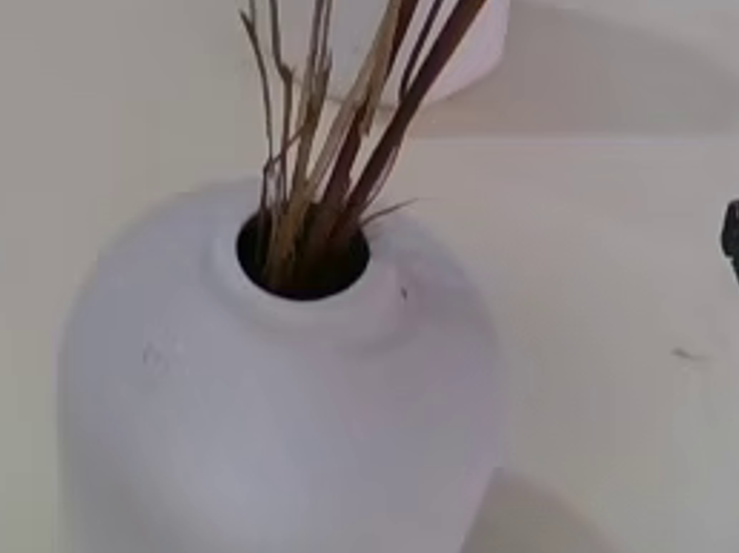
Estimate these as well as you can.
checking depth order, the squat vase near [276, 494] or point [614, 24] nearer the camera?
squat vase near [276, 494]
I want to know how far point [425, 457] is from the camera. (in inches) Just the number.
6.3
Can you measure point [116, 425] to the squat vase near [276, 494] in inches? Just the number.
1.0
